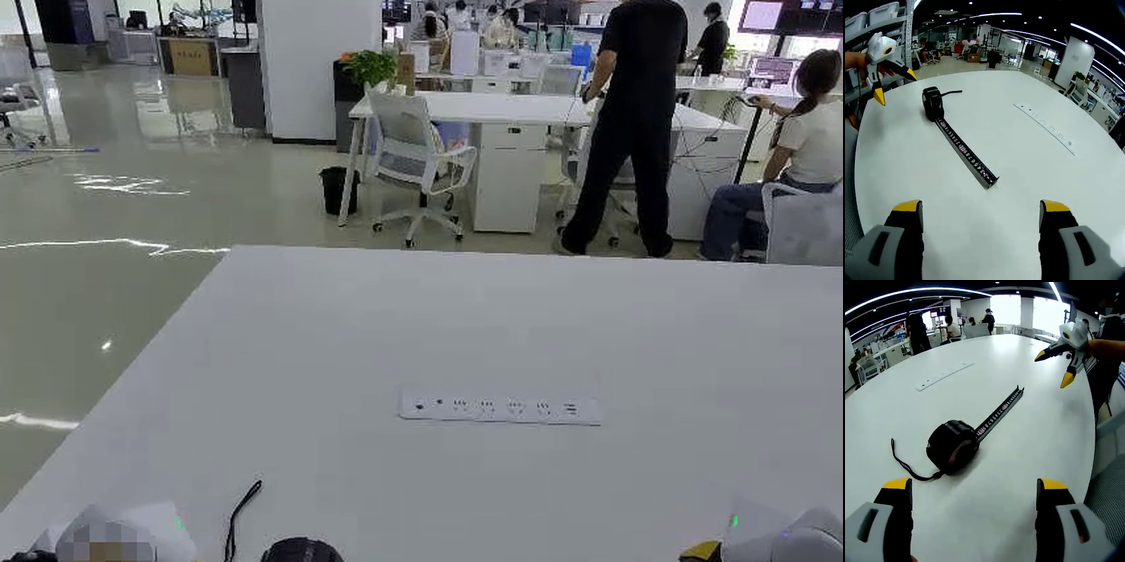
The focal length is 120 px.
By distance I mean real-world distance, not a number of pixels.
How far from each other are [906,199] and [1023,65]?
20.053 ft

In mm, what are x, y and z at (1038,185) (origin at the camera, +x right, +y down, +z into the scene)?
(116, 98, 237)

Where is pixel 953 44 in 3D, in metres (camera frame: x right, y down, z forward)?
(-1.352, -4.168, 4.097)

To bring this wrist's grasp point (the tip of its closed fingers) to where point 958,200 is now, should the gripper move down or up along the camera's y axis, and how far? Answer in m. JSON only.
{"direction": "down", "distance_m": 0.041}

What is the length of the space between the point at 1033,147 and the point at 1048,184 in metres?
0.108

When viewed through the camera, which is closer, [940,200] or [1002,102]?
[940,200]

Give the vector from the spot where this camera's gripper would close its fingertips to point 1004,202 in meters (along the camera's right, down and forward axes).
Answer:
(0.035, 0.049, 0.081)

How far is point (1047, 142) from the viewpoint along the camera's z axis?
0.339 m

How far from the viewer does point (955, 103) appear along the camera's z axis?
1.338 ft

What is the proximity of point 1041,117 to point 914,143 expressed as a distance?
0.432 m

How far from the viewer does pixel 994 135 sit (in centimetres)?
32.2

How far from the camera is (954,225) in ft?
0.532

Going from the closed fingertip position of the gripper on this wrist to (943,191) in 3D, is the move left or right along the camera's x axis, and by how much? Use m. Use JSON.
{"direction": "left", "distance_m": 0.077}

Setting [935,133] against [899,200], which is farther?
[935,133]

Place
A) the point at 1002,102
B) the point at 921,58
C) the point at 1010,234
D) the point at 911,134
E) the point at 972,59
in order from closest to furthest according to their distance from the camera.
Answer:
the point at 1010,234
the point at 911,134
the point at 1002,102
the point at 921,58
the point at 972,59

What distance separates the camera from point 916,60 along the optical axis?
297.1 centimetres

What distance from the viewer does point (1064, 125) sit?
0.439 m

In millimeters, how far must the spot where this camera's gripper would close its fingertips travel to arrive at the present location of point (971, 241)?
101

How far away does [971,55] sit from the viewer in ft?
12.836

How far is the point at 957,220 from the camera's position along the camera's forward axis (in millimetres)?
170

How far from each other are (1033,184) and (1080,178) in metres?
0.168

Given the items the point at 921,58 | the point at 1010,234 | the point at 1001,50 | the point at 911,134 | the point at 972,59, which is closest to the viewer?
the point at 1010,234

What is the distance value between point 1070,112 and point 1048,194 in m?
0.559

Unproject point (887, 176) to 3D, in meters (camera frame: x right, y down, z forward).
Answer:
(-0.206, 0.076, 0.191)

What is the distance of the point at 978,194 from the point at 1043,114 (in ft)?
1.348

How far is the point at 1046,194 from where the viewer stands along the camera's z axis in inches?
8.80

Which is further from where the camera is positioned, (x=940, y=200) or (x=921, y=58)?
(x=921, y=58)
